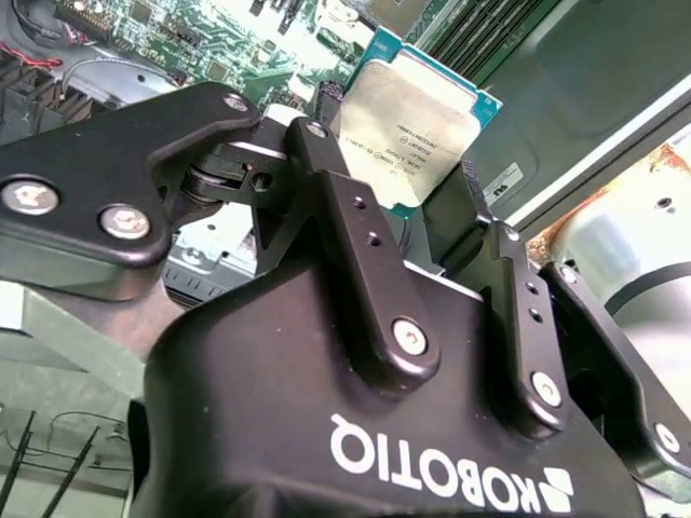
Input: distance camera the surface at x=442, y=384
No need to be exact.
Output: About 7 centimetres
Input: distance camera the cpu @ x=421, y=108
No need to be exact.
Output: About 12 centimetres
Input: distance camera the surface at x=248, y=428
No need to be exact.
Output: About 5 centimetres
